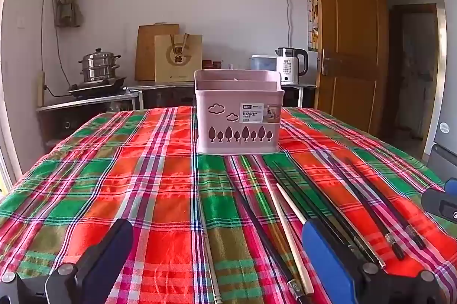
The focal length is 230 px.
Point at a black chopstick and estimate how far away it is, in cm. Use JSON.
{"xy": [406, 225], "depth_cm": 19.2}
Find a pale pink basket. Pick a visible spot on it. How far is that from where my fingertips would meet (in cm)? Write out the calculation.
Where the fingertips would meet: at (218, 217), depth ≈ 13.1 cm
Pale pink basket: at (230, 98), depth ≈ 35.2 cm
Forward = object depth - fingertip depth = 35.2 - 13.1 = 22.1 cm
Right of the fingertips ≈ 1.9 cm
Down from the fingertips ≈ -12.9 cm
Straight-line distance = sqrt(forward^2 + right^2 + down^2) = sqrt(22.1^2 + 1.9^2 + (-12.9)^2) = 25.7 cm
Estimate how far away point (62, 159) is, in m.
0.358
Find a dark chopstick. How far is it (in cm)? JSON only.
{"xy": [302, 300], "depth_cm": 13.6}
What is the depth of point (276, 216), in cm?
23.6
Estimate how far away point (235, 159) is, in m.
0.366
